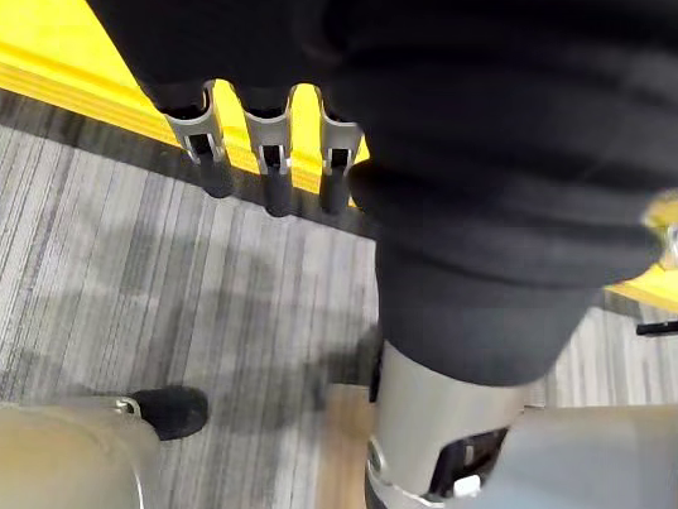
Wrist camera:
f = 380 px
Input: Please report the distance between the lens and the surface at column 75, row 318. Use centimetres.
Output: around 52 cm
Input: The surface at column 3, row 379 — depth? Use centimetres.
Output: around 48 cm
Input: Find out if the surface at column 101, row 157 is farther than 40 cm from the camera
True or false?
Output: true
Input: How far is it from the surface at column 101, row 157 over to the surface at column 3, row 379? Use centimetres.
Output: around 32 cm
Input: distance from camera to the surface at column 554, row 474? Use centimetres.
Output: around 28 cm
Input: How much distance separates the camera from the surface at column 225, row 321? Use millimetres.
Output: around 592 mm
